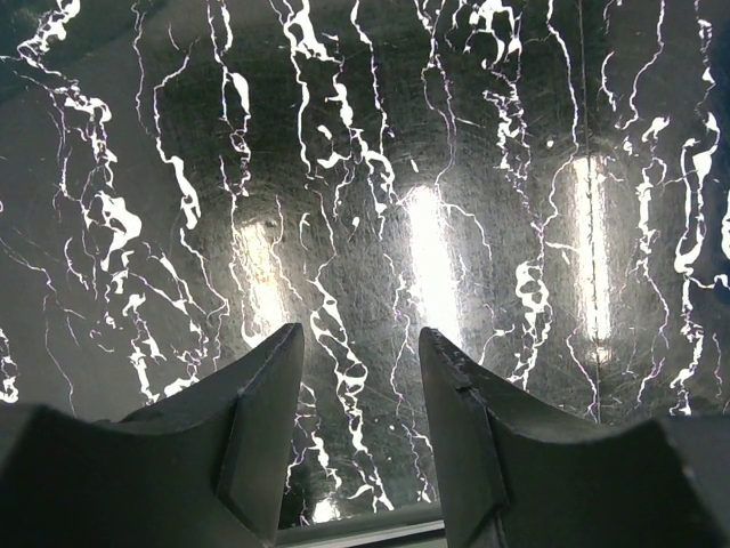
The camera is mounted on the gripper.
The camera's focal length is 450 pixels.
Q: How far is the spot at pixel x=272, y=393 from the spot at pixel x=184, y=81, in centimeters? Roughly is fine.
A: 28
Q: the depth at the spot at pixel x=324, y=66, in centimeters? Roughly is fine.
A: 31
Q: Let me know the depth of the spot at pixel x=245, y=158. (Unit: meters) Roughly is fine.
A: 0.32
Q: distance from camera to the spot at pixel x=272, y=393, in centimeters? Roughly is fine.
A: 10
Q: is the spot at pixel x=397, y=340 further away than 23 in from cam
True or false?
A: False
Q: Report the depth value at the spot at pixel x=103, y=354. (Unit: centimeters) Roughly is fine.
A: 35
